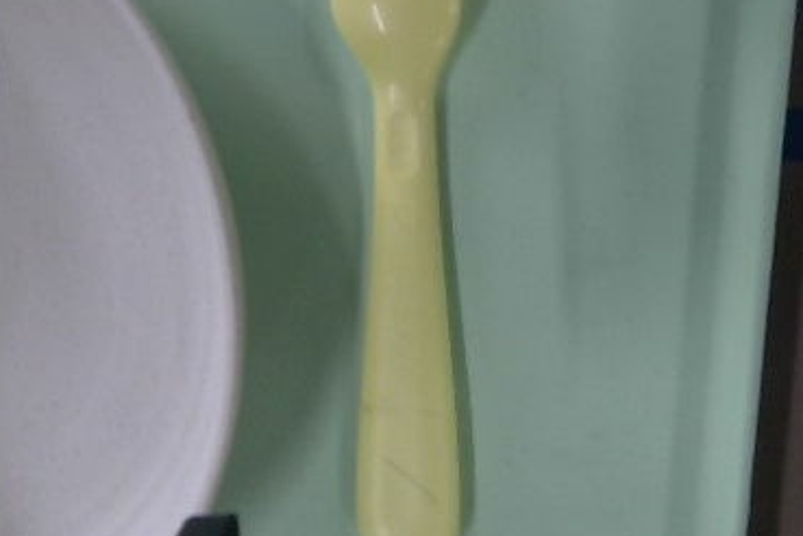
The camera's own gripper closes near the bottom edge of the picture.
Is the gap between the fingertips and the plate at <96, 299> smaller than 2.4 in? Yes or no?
no
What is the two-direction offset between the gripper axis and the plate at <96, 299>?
left 3.7 in; up 0.9 in
